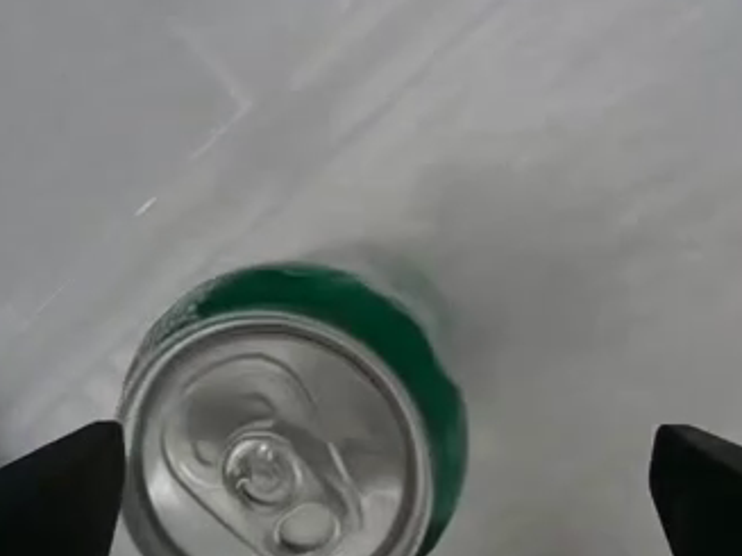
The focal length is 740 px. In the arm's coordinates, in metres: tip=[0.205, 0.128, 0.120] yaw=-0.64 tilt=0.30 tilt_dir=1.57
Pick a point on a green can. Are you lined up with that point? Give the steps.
Green can: pixel (273, 468)
Spot straight below the gripper: (366, 447)
Error right in the picture ≈ -0.014 m
Error up in the picture ≈ -0.004 m
Picture right, in the arm's axes = (cos(yaw), sin(yaw)) = (cos(-0.64), sin(-0.64)) = (0.802, -0.597)
Picture up, in the arm's axes = (-sin(yaw), cos(yaw)) = (0.597, 0.802)
Move = error right × picture right + error up × picture up = -0.014 × (0.802, -0.597) + (-0.004) × (0.597, 0.802) = (-0.014, 0.005) m
Goal = tip + move = (0.205, 0.128) + (-0.014, 0.005) = (0.191, 0.133) m
Distance to move = √((-0.014)² + 0.005²) = 0.015 m
Lined up (within 0.02 m)? 0.015 < 0.02, so yes
